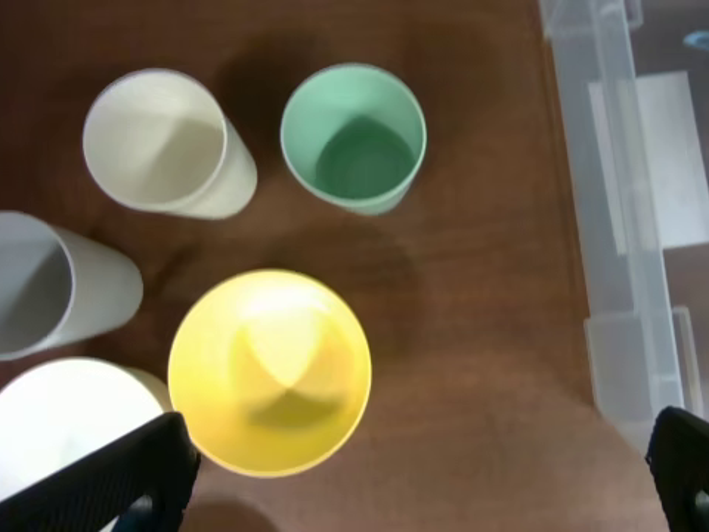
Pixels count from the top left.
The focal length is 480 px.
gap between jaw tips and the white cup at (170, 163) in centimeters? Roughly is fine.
approximately 30 cm
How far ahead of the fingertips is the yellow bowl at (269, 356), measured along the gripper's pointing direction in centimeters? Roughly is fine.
approximately 20 cm
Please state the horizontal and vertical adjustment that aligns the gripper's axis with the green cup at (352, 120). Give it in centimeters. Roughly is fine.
left 5 cm; up 2 cm
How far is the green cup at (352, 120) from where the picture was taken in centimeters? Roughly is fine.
approximately 32 cm
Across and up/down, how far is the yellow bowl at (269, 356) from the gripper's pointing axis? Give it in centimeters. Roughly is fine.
left 11 cm; down 13 cm
